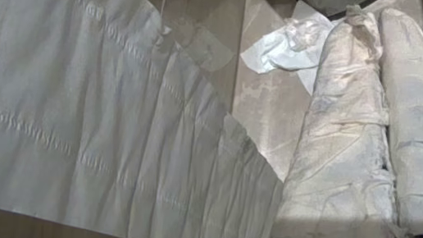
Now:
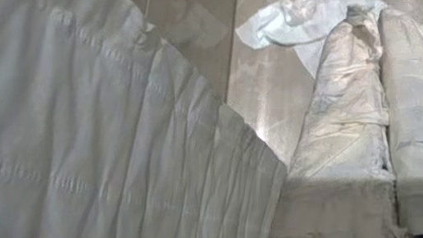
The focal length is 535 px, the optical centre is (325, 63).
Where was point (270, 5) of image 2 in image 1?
[275, 31]
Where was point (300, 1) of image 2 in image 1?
[304, 27]
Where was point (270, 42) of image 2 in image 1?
[274, 66]
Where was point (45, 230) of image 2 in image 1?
[72, 200]
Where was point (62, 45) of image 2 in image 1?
[95, 37]
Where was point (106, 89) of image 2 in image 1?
[129, 83]
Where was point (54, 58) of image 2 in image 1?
[88, 48]
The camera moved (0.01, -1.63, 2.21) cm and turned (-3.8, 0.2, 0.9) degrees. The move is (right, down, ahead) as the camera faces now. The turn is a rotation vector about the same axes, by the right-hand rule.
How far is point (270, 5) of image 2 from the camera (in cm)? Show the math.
Same point in image 1: (275, 31)
Lens distortion: small
Without the rotation = (275, 31) rotated by (3.8, -0.2, -0.9) degrees = (272, -4)
Shift in y = -4 − 5 = -9 px, too small to triangulate
Depth by eye ≈ 77.0 cm
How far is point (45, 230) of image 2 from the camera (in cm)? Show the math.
Same point in image 1: (72, 200)
Lens distortion: small
Without the rotation = (72, 200) rotated by (3.8, -0.2, -0.9) degrees = (75, 167)
Shift in y = 167 − 230 = -63 px
Pixels from centre = 167 − 63 = 104 px
Depth = (focal length × move down − pixels from centre × move ahead) ÷ shift = (535 × (-1.63) − 104 × 2.21) ÷ (-63) = (-872.05 − 229.84) ÷ (-63) = -1101.89 ÷ (-63) = 17.5 cm
